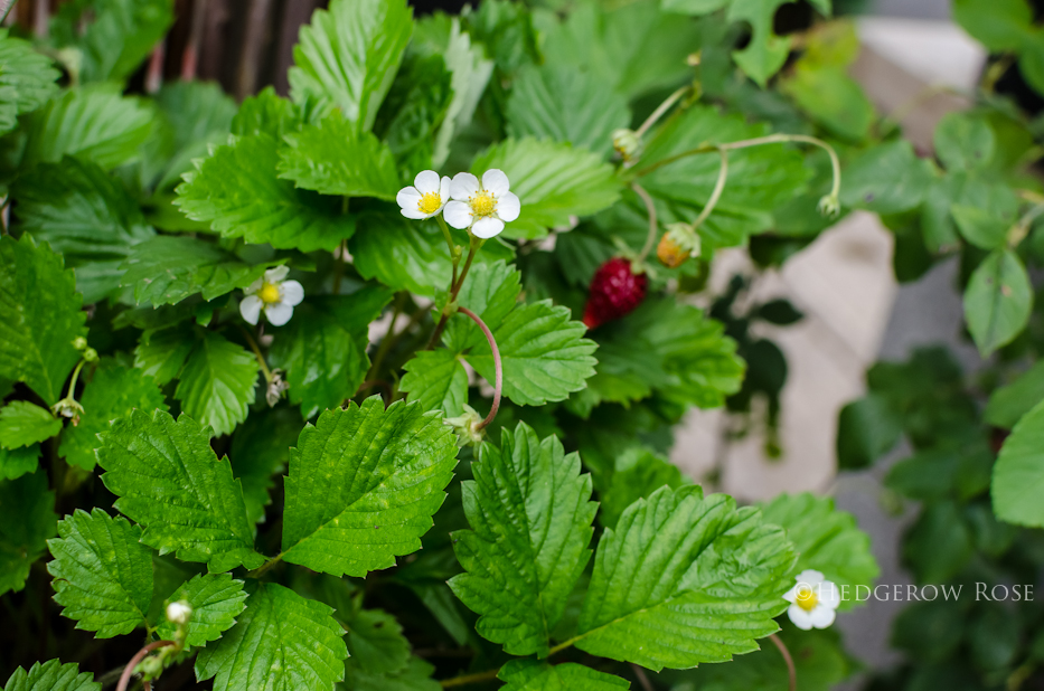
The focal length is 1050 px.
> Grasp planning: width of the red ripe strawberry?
1.2 centimetres.
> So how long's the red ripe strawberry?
1.9 centimetres.
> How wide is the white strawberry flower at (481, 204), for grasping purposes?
1.5 centimetres.
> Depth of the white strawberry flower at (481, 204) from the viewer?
21.7 centimetres.
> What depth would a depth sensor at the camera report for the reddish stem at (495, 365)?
21.8 centimetres.
